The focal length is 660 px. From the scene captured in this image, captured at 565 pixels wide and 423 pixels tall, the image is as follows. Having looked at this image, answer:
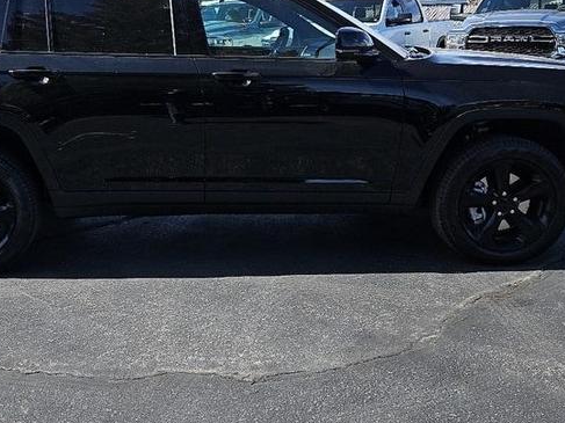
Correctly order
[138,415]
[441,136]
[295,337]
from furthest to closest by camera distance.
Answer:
[441,136]
[295,337]
[138,415]

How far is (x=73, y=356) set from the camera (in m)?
3.24

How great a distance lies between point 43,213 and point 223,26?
1690 mm

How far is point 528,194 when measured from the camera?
446cm

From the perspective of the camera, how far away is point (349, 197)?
4.28 metres

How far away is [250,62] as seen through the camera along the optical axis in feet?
13.1

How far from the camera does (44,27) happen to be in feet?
12.7

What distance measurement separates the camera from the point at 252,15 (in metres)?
4.04

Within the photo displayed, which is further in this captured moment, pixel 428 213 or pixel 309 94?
pixel 428 213

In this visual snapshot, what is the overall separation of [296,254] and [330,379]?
1583mm

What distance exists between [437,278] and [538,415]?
1423mm

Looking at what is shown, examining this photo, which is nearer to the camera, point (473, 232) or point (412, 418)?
point (412, 418)

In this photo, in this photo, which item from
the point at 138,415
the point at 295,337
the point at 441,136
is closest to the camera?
the point at 138,415

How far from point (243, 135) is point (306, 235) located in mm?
1248

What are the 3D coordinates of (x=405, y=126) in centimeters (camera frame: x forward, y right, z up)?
(417, 75, 53)

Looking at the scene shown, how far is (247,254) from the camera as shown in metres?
4.63

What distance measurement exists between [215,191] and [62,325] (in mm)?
1229

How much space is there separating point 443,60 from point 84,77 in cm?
227

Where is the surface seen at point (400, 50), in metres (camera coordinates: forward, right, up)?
(4.30, 0.75, 1.04)

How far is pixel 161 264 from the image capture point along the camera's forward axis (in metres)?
4.43

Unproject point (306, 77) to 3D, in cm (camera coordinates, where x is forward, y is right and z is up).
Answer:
(403, 15, 82)

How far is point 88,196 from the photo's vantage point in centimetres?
408

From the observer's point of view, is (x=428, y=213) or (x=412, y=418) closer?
(x=412, y=418)
